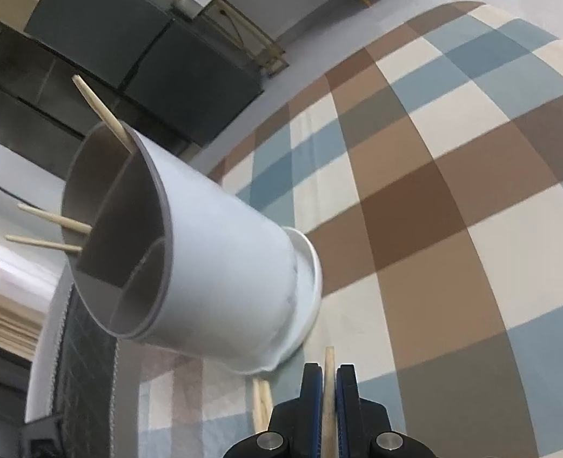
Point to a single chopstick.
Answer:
(330, 454)

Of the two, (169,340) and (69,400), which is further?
(69,400)

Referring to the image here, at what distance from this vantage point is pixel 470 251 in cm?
15.6

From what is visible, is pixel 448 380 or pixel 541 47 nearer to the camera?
pixel 448 380

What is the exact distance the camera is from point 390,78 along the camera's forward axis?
0.962 feet

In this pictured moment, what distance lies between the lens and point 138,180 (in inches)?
6.88

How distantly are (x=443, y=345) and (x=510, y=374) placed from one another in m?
0.04

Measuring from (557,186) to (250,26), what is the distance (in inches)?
80.16

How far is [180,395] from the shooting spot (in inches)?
11.38

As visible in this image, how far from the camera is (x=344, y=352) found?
18.2cm

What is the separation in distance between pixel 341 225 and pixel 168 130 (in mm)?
1854

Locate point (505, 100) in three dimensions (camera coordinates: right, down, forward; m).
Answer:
(0.149, -0.098, 0.183)

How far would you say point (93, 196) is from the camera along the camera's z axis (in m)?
0.21

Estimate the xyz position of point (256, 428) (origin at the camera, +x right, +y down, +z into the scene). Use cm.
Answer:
(-2.1, 13.4, 19.7)

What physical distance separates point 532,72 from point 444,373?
0.731 feet

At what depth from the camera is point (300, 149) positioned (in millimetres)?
337

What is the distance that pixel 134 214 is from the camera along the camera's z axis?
187mm

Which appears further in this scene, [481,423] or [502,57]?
[502,57]
